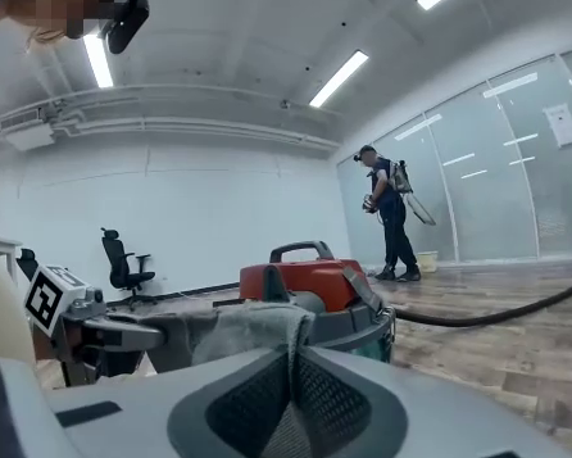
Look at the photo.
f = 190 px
| depth of the spot at [195, 234] (metres) | 3.28 |
| depth reading for the spot at [355, 176] (metres) | 4.17 |
| camera depth of the spot at [171, 169] (metres) | 3.28 |
| the spot at [326, 217] depth (metres) | 4.53 |
| the spot at [214, 158] farther than the spot at [432, 162] by (metres) | 1.08 |
| the spot at [435, 193] distance to camera (metres) | 2.62 |
